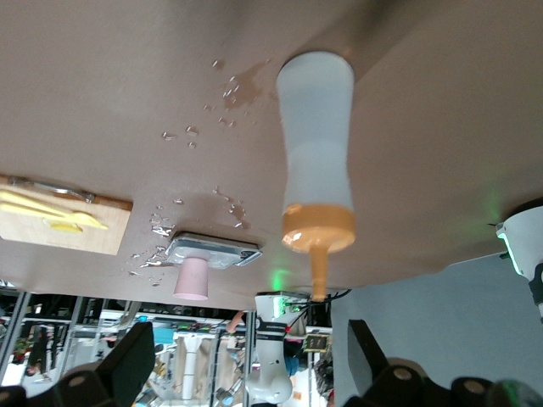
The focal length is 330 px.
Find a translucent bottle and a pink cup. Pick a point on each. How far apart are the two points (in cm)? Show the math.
Translucent bottle: at (316, 82), depth ≈ 27.0 cm
Pink cup: at (191, 287), depth ≈ 70.2 cm
Gap in the image plane ≈ 35.0 cm
Depth gap = 70.2 − 27.0 = 43.2 cm
Straight-line distance = √(gap in the image plane² + depth gap²) = √(35.0² + 43.2²) = 55.6 cm
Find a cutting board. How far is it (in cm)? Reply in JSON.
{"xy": [18, 228], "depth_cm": 67.1}
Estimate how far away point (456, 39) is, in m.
0.261
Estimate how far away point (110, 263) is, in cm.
100.0
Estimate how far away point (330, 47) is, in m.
0.273
